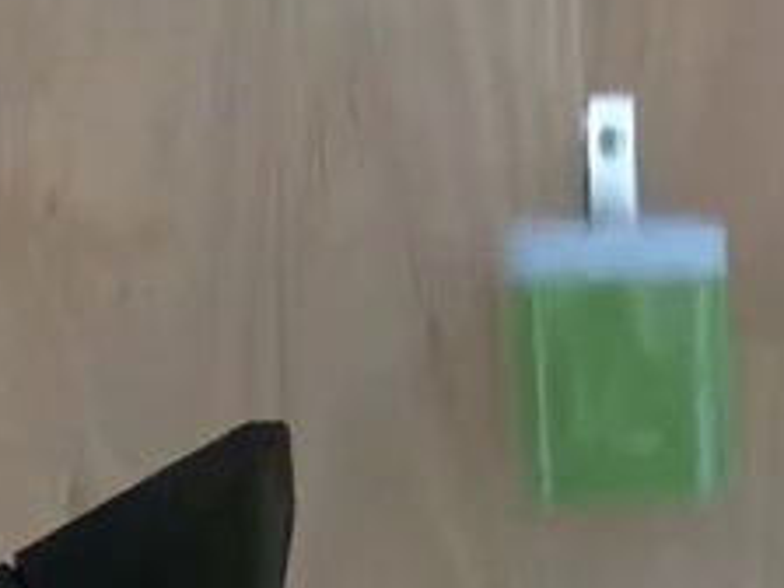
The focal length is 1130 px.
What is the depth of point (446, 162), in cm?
17.4
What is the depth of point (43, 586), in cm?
6.9
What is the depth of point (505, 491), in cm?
17.0
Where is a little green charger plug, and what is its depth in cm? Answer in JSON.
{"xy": [621, 337], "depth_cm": 14.1}
